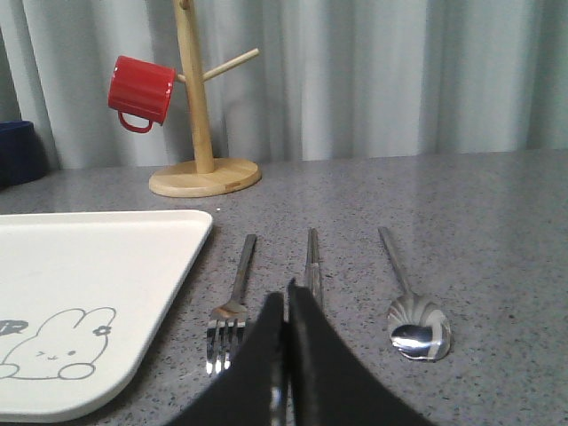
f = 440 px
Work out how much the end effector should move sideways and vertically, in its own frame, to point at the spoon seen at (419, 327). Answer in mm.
right: 79 mm, then down: 92 mm
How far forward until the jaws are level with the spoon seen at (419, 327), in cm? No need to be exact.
12 cm
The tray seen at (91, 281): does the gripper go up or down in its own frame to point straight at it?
down
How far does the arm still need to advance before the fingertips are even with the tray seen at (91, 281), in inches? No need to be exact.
8 in
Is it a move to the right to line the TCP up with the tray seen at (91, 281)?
no
